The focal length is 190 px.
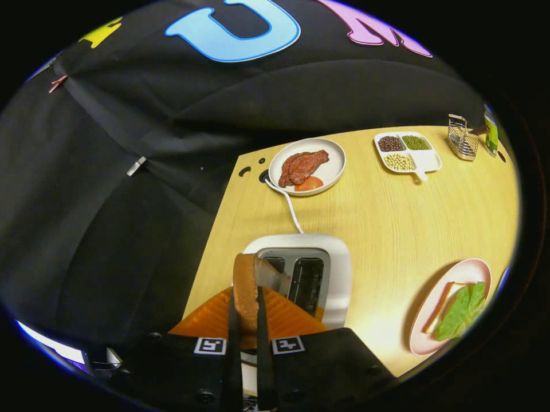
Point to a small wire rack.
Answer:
(462, 137)

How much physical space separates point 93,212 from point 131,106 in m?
0.500

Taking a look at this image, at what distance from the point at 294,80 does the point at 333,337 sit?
596 mm

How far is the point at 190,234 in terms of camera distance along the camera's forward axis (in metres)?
0.832

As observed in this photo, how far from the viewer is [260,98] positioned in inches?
19.07

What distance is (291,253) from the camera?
183 mm

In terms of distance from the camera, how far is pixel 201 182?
87.3cm

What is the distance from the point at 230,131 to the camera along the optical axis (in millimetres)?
620

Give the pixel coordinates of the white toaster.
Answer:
(335, 274)

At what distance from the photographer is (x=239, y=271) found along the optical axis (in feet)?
0.433

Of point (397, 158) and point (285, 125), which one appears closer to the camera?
point (397, 158)

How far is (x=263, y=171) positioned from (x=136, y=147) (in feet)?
1.864

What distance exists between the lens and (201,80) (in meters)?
0.420

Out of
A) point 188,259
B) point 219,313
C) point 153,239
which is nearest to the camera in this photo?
point 219,313

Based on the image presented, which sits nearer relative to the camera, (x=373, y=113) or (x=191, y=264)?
(x=373, y=113)

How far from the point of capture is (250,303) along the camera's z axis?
0.105 metres

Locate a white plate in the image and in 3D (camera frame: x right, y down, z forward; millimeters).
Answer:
[330,151], at (155, -169, 483)

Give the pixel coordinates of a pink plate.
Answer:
(472, 269)

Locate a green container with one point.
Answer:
[490,134]

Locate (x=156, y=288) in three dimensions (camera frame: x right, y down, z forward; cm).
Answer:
(-50.3, 41.5, 62.2)

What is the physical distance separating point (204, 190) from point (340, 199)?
707 millimetres

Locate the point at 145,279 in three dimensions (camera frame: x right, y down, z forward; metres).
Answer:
(-0.534, 0.355, 0.591)
